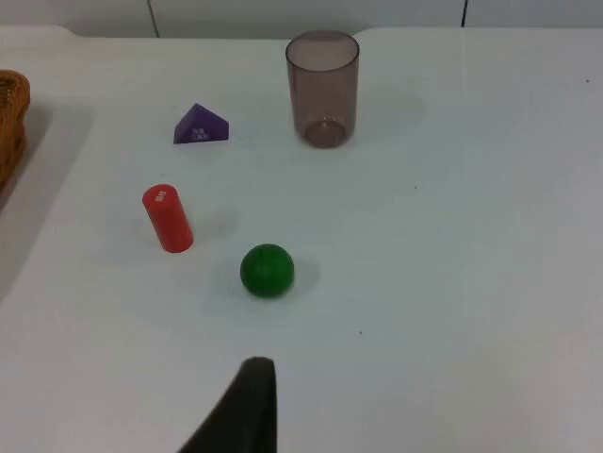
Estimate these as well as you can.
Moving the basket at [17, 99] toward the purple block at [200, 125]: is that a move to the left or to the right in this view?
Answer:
Right
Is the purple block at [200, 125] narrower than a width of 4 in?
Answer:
Yes
